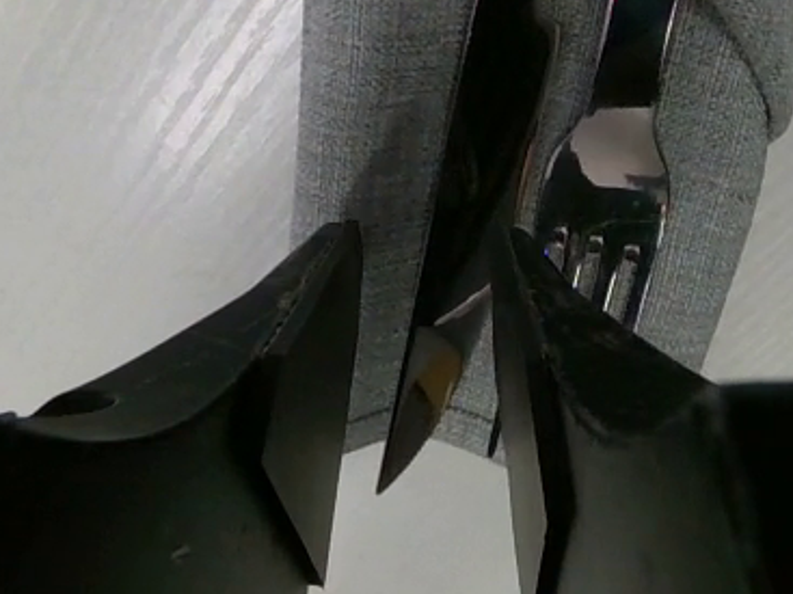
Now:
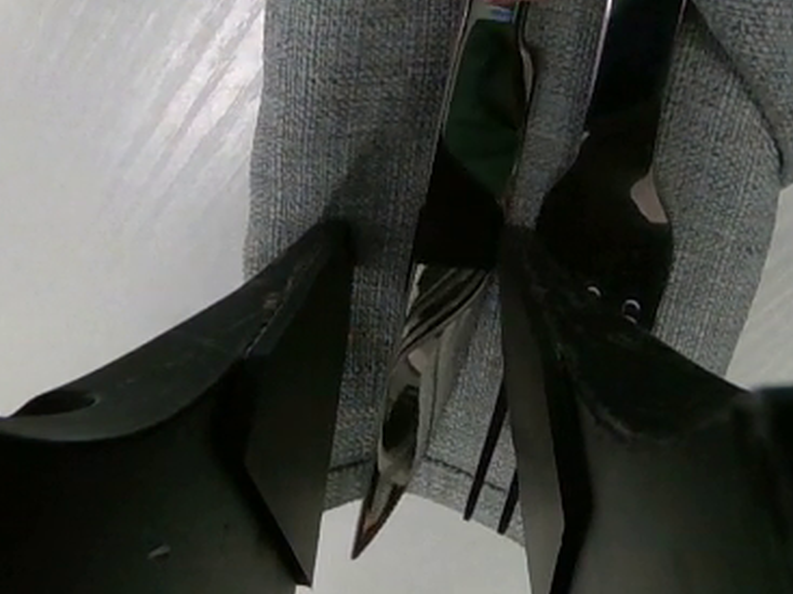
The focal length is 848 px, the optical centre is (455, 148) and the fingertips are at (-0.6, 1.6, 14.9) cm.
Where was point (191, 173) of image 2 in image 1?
[228, 136]
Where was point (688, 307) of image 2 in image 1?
[685, 252]
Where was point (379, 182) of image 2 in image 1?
[410, 156]
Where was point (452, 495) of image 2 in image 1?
[471, 439]
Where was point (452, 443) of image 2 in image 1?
[470, 391]
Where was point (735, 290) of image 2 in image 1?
[728, 234]
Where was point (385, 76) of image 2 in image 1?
[421, 46]
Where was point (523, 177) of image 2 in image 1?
[536, 138]
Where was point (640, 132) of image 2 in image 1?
[643, 90]
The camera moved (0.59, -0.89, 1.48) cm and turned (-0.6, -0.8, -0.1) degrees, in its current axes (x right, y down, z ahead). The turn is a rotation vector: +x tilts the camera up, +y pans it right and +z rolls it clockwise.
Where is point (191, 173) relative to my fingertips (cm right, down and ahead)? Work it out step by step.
Match in image 1: (228, 136)
Lens distortion: small
With the camera's turn undone = (228, 136) rotated by (0.6, 0.8, 0.1) degrees = (241, 127)
Shift in x = 241 − 191 = 50 px
Pixels from centre = 241 − 455 = -214 px
Depth = (focal length × move right − pixels from centre × move ahead) / shift = (848 × 0.59 − (-214) × 1.48) / 50 = (500.32 − (-316.72)) / 50 = 817.04 / 50 = 16.3 cm
Right of the camera = (x − centre x) × depth / focal length = (191 − 455) × 16.3 / 848 = -5.1 cm
Down from the camera = (y − centre y) × depth / focal length = (173 − 148) × 16.3 / 848 = 0.5 cm
Offset = (right, down, depth) − fingertips = (-5.1, 0.5, 16.3) − (-0.6, 1.6, 14.9) = (-4.5, -1.1, 1.4) cm
Between the fingers? no
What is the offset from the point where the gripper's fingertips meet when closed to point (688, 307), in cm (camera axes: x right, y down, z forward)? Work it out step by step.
Match in image 1: (685, 252)
Lens distortion: small
With the camera's turn undone = (685, 252) rotated by (0.6, 0.8, 0.1) degrees = (697, 244)
Shift in y = 244 − 307 = -63 px
Pixels from centre = 244 − 148 = 96 px
Depth = (focal length × move down − pixels from centre × move ahead) / shift = (848 × (-0.89) − 96 × 1.48) / (-63) = (-754.72 − 142.08) / (-63) = -896.8 / (-63) = 14.2 cm
Right of the camera = (x − centre x) × depth / focal length = (688 − 455) × 14.2 / 848 = 3.9 cm
Down from the camera = (y − centre y) × depth / focal length = (307 − 148) × 14.2 / 848 = 2.7 cm
Offset = (right, down, depth) − fingertips = (3.9, 2.7, 14.2) − (-0.6, 1.6, 14.9) = (4.5, 1.1, -0.7) cm
Between the fingers? maybe
